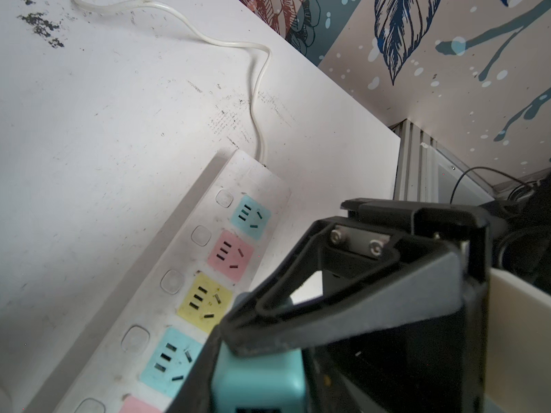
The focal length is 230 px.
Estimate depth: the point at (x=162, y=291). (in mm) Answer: about 175 mm
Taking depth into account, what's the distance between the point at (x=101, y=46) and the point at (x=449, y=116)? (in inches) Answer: about 23.4 in
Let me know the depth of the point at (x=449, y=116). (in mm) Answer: about 485 mm
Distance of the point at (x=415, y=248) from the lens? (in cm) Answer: about 8.7 cm
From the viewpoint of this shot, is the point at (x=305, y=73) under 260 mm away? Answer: no
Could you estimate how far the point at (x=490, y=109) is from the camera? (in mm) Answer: about 450 mm
